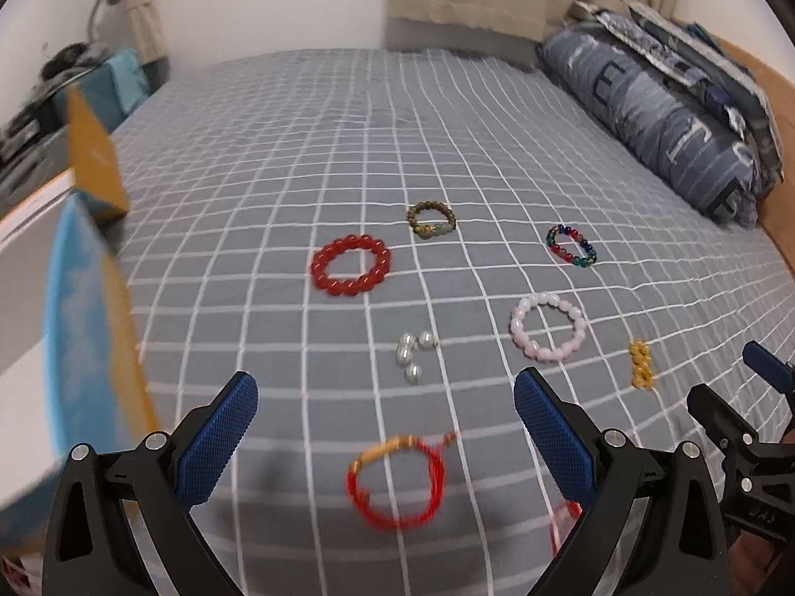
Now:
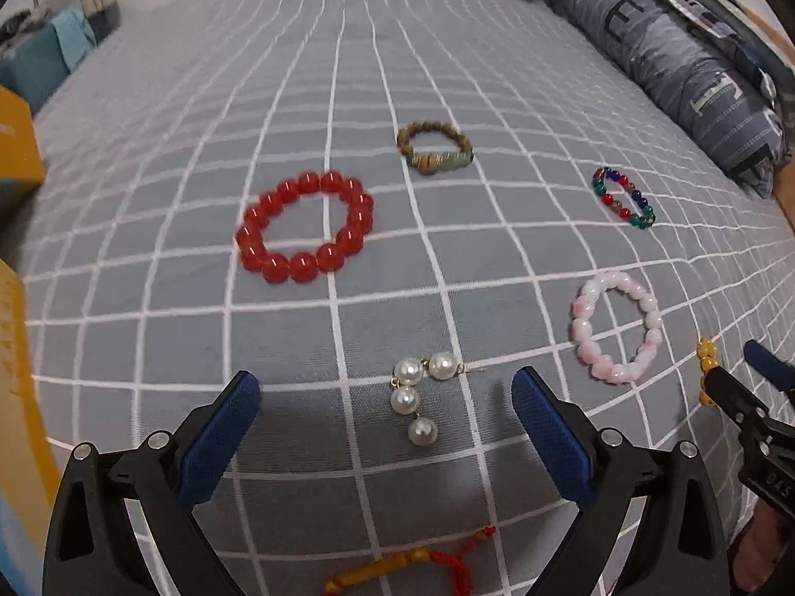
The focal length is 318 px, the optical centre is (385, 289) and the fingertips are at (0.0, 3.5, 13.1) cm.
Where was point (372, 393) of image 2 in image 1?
[386, 351]
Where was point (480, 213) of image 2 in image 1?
[456, 261]
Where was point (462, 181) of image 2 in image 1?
[447, 241]
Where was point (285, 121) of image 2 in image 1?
[333, 197]
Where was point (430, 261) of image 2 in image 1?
[422, 287]
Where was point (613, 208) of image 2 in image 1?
[559, 254]
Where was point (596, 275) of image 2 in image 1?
[531, 296]
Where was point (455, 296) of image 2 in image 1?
[436, 306]
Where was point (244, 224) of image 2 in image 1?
[313, 263]
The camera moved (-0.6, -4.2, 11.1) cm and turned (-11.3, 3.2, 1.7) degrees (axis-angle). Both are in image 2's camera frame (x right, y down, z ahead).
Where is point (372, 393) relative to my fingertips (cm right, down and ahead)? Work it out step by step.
In image 1: (386, 351)
Lens distortion: small
Corrected for the turn = (386, 351) rotated by (11.3, -3.2, -1.7) degrees = (369, 288)
Parallax in y = 288 - 393 = -105 px
Pixels from centre = 288 - 289 = -1 px
Depth = (focal length · move down - pixels from centre · move ahead) / parallax = (318 · (-4.2) - (-1) · 11.1) / (-105) = (-1335.6 - (-11.1)) / (-105) = -1324.5 / (-105) = 12.6 cm
Right of the camera = (x - centre x) · depth / focal length = (372 - 385) · 12.6 / 318 = -0.5 cm
Down from the camera = (y - centre y) · depth / focal length = (393 - 289) · 12.6 / 318 = 4.1 cm
Offset = (right, down, depth) - fingertips = (-0.5, 4.1, 12.6) - (0.0, 3.5, 13.1) = (-0.5, 0.6, -0.5) cm
Between the fingers? yes
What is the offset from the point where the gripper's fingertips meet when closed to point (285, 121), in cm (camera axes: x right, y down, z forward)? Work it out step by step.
In image 1: (333, 197)
Lens distortion: too large to triangulate
Depth ≈ 21.3 cm
Right of the camera ≈ -7.8 cm
Down from the camera ≈ -13.0 cm
Offset = (right, down, depth) - fingertips = (-7.8, -13.0, 21.3) - (0.0, 3.5, 13.1) = (-7.8, -16.5, 8.2) cm
Between the fingers? no
